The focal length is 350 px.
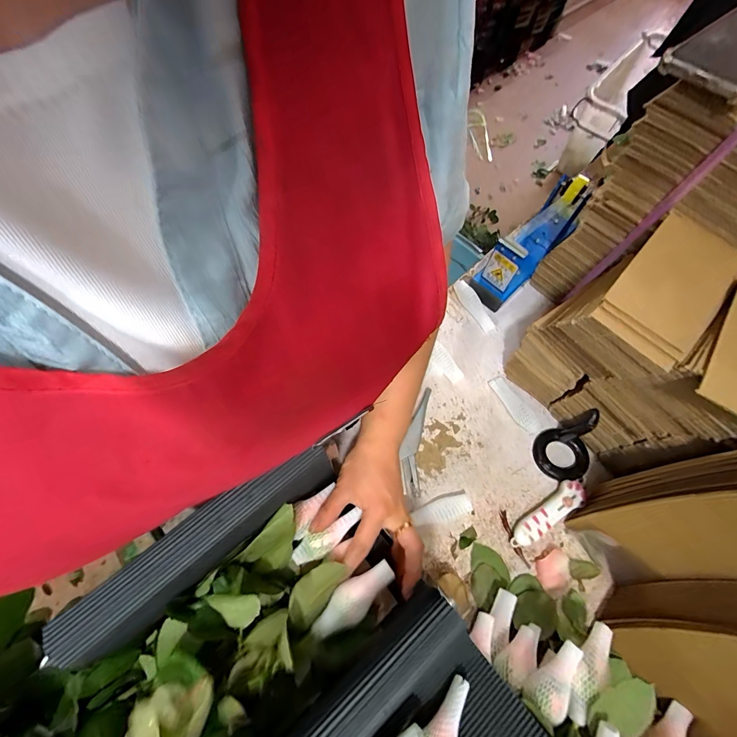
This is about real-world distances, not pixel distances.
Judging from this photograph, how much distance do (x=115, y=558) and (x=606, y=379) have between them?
1480 millimetres

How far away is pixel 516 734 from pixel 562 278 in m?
0.519

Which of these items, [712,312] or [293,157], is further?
[712,312]

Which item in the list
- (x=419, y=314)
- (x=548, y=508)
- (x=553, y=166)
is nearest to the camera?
(x=419, y=314)

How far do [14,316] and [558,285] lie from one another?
0.600 metres

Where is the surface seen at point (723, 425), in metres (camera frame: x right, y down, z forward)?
(0.311, 0.050, 0.307)

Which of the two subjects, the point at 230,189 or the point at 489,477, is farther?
the point at 489,477

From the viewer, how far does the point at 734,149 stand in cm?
30.1

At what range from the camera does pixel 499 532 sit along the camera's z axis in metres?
0.438

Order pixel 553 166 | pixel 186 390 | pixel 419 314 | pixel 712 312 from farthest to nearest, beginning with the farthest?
pixel 553 166 > pixel 712 312 > pixel 419 314 > pixel 186 390

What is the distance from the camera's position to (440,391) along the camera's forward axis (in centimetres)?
50.5

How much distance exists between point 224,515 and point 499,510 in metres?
0.341

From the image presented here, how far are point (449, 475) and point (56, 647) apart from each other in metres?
0.391

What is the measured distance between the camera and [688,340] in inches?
11.91

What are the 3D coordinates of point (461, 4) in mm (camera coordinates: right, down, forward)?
(40, -156, 150)

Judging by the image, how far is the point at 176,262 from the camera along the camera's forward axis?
122 millimetres

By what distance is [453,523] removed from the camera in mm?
441

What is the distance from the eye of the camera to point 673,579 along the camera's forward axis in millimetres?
359

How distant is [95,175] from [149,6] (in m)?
0.051

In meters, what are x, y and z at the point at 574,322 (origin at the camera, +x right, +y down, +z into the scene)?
(0.200, -0.045, 0.340)

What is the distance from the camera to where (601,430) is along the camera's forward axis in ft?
1.424

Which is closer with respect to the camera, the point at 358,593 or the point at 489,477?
the point at 358,593

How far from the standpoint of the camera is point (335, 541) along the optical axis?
35.3cm
